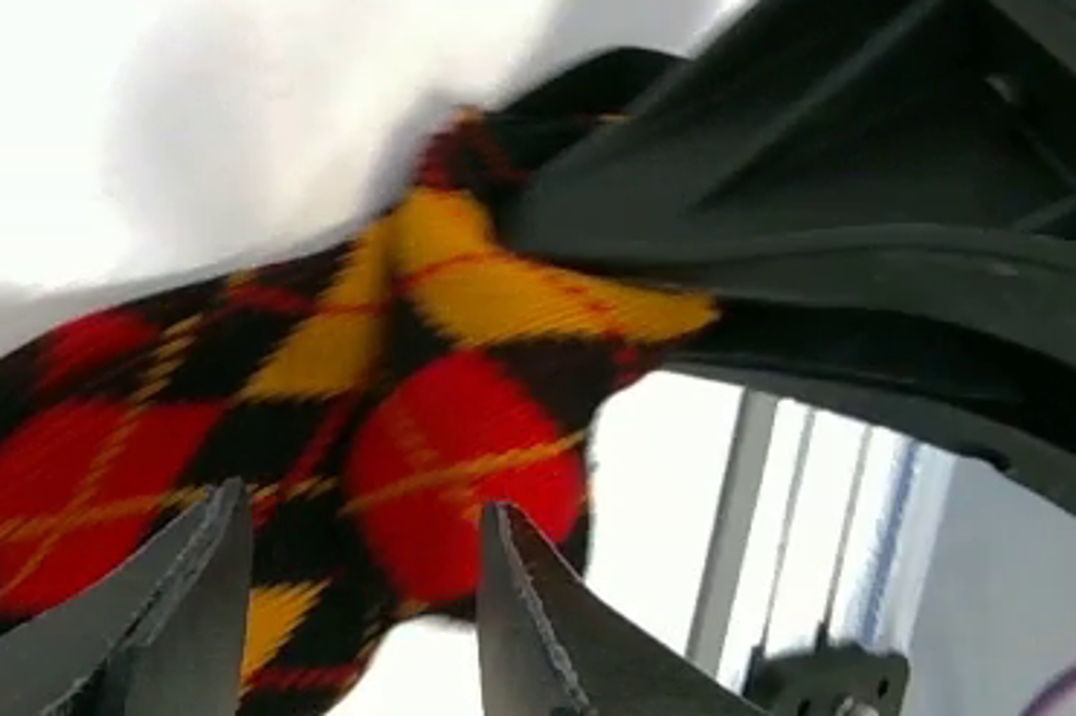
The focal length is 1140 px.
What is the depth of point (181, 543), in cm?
12.0
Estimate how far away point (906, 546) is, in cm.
33.4
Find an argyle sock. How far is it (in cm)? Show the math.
Location: (392, 381)
Edge pixels: (177, 290), (370, 654)
Apparent span = sqrt((370 - 177)^2 + (654 - 290)^2) = 412 px
Physical span: about 7.1 cm
Distance = focal length * physical span / apparent span = 1140 * 7.1 / 412 = 19.6 cm
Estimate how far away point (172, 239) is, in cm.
17.9
